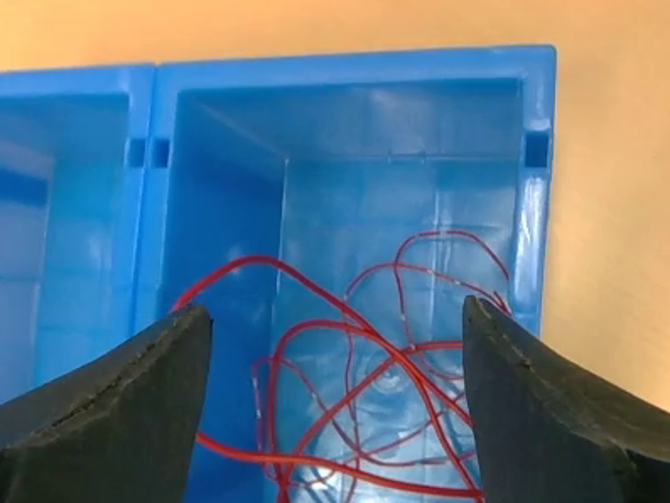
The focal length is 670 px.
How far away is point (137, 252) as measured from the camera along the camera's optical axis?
262 millimetres

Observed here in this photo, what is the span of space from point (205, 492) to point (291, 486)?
63 millimetres

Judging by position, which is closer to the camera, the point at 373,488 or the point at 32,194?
the point at 373,488

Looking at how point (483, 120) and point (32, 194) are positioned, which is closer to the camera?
point (483, 120)

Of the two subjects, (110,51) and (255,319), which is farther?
(110,51)

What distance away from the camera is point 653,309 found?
30.7cm

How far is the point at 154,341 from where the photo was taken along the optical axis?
11.8 cm

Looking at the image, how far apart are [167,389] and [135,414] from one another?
0.015m

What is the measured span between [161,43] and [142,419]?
342 mm

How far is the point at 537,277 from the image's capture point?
219 mm

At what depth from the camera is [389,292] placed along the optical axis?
342 millimetres

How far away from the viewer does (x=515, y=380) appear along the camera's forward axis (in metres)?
0.099

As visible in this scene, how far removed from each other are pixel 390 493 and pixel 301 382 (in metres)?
0.071

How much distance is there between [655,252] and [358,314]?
14.7cm

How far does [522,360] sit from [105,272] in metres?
0.330

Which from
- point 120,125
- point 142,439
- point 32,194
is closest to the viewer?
point 142,439

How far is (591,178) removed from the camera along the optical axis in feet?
1.055

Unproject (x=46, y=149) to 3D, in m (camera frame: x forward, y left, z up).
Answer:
(0.379, 0.163, 0.058)

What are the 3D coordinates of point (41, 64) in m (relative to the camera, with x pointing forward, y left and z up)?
(0.426, 0.187, 0.119)

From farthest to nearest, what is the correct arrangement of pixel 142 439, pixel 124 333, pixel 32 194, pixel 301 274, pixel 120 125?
pixel 32 194 > pixel 301 274 > pixel 120 125 > pixel 124 333 > pixel 142 439

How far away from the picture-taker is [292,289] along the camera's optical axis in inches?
14.06

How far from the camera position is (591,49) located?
0.328 metres

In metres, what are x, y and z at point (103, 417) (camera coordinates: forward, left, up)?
(0.089, 0.030, -0.022)
